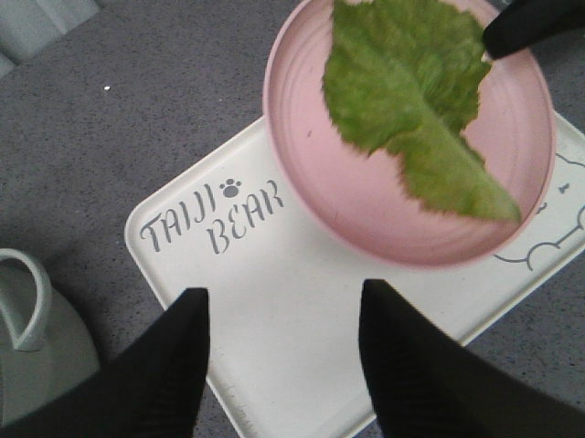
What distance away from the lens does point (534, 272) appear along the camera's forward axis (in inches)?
14.36

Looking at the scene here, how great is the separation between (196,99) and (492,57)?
292 mm

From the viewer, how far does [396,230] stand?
29.0cm

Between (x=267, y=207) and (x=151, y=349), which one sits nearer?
(x=151, y=349)

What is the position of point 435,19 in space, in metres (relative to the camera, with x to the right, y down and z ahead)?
(0.097, -0.114, 0.288)

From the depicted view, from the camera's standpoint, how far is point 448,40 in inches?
11.46

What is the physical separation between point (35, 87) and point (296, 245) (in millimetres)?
361

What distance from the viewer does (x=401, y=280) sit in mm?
378

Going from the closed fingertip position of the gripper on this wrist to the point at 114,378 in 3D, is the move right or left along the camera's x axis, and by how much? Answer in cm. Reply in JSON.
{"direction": "left", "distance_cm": 2.8}

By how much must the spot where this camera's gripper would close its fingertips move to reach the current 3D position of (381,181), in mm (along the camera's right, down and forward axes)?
(64, -42, 171)

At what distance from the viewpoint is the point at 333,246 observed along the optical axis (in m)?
0.398

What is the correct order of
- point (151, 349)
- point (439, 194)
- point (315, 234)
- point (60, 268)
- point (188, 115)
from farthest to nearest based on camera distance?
point (188, 115)
point (60, 268)
point (315, 234)
point (439, 194)
point (151, 349)

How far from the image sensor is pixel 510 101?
1.011 feet

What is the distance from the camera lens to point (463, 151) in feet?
0.946

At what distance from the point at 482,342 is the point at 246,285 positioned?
0.642ft

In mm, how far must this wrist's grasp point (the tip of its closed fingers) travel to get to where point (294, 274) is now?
277

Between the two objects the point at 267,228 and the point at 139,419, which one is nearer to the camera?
the point at 139,419

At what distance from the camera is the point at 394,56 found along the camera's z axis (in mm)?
281

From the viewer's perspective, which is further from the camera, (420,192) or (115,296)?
(115,296)

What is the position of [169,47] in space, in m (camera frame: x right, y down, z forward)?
(-0.127, -0.172, 0.513)

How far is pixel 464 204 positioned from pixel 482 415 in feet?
0.789

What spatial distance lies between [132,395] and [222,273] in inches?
13.35

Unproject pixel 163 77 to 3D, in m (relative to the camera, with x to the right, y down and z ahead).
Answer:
(-0.131, -0.135, 0.499)

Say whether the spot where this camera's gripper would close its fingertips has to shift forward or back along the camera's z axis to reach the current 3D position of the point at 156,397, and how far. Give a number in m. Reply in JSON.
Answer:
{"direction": "back", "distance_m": 0.047}

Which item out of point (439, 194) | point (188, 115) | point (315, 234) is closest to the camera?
point (439, 194)

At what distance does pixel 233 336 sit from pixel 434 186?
209 millimetres

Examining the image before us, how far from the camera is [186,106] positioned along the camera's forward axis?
1.573 ft
